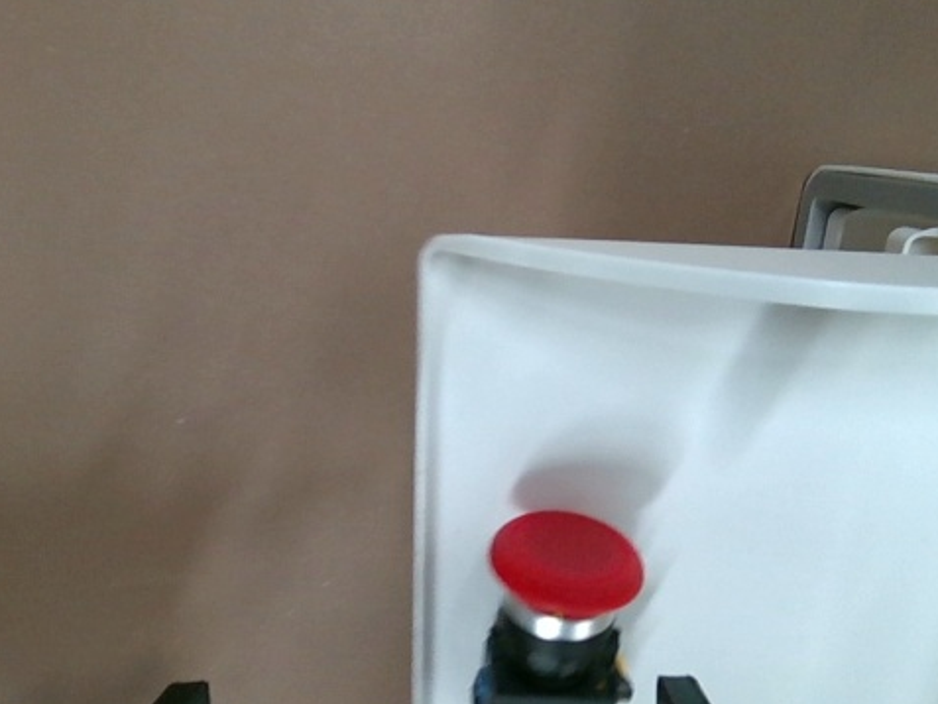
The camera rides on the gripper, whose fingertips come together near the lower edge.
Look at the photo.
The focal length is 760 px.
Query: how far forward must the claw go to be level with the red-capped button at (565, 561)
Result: about 0.018 m
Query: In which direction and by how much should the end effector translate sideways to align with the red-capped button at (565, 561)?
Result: 0.030 m to the right
